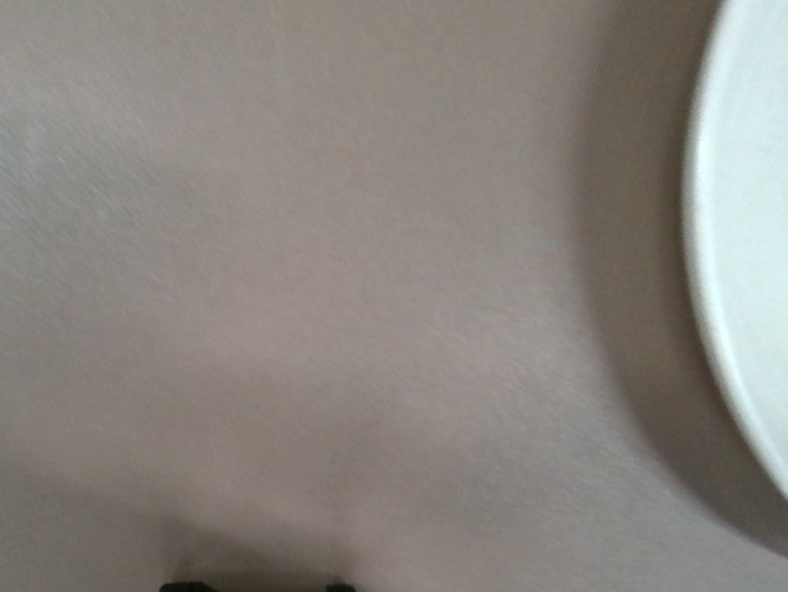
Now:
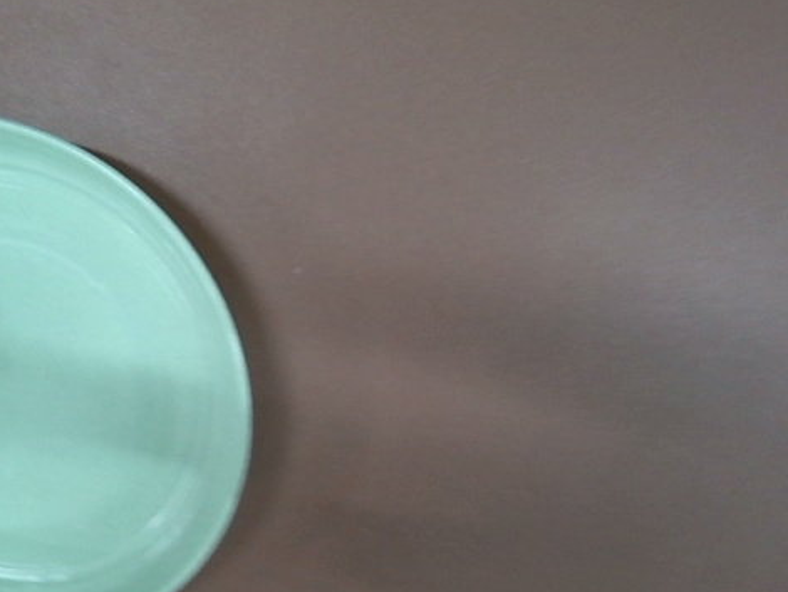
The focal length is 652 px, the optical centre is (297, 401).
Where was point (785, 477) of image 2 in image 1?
[87, 574]
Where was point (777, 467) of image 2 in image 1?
[71, 555]
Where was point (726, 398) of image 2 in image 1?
out of view
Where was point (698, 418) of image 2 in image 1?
out of view
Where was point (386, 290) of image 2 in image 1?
out of view
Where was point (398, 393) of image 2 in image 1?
out of view
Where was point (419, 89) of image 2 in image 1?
out of view
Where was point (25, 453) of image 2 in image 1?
out of view
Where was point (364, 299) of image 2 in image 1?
out of view
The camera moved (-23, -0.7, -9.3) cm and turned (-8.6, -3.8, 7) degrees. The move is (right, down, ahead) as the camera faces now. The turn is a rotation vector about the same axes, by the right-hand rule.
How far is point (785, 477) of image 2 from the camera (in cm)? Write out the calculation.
Match in image 1: (87, 574)
Lens distortion: small
Without the rotation = (87, 574) rotated by (8.6, 3.8, -7) degrees = (155, 491)
Disparity in x = 155 - 785 = -630 px
Pixels from centre = 155 - 297 = -142 px
Depth = (focal length · move right - pixels from centre · move ahead) / disparity = (652 · (-23) - (-142) · (-9.3)) / (-630) = (-14996 - 1320.6) / (-630) = -16316.6 / (-630) = 25.9 cm
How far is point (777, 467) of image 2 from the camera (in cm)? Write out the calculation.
Match in image 1: (71, 555)
Lens distortion: small
Without the rotation = (71, 555) rotated by (8.6, 3.8, -7) degrees = (137, 475)
Disparity in x = 137 - 777 = -640 px
Pixels from centre = 137 - 297 = -160 px
Depth = (focal length · move right - pixels from centre · move ahead) / disparity = (652 · (-23) - (-160) · (-9.3)) / (-640) = (-14996 - 1488) / (-640) = -16484 / (-640) = 25.8 cm
